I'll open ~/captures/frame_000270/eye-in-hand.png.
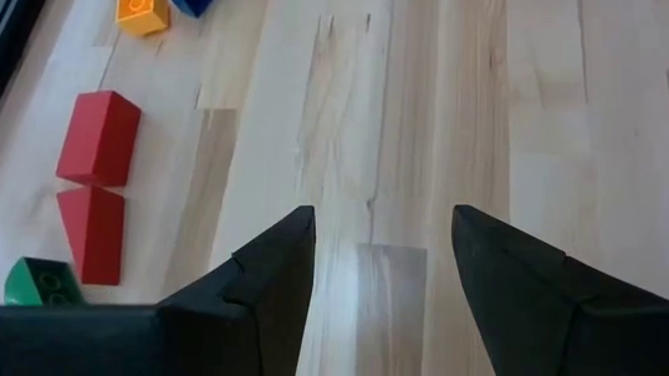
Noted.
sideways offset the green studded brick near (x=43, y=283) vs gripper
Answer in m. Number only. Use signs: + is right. -0.190
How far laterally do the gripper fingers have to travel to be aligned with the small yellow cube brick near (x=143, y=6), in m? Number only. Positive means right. -0.169
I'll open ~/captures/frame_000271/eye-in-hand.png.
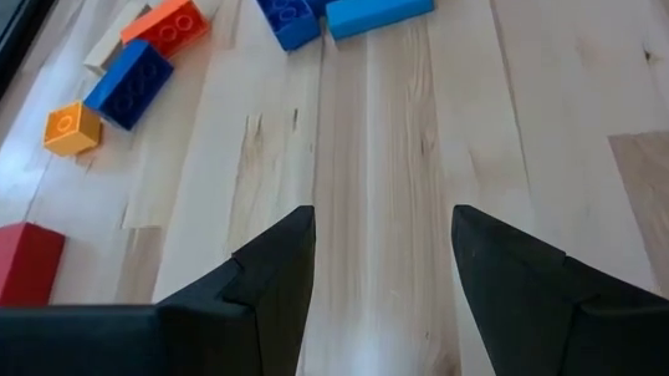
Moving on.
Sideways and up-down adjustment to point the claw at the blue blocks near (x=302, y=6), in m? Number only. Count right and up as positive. (-0.043, +0.058)
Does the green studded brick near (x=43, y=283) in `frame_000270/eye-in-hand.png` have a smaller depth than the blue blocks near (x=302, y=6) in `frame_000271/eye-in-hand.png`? Yes
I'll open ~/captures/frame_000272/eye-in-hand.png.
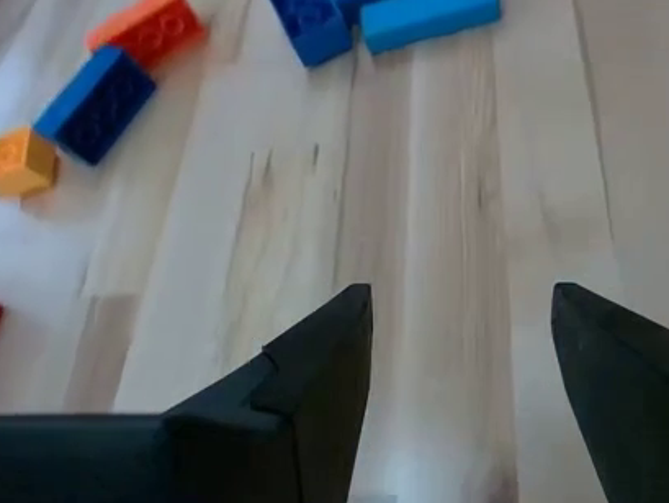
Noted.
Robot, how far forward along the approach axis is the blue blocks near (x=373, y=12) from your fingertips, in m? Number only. 0.217
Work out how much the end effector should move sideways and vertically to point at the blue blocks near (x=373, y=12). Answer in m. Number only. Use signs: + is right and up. (-0.032, +0.063)
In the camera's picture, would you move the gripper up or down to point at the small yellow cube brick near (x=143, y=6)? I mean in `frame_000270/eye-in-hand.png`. up
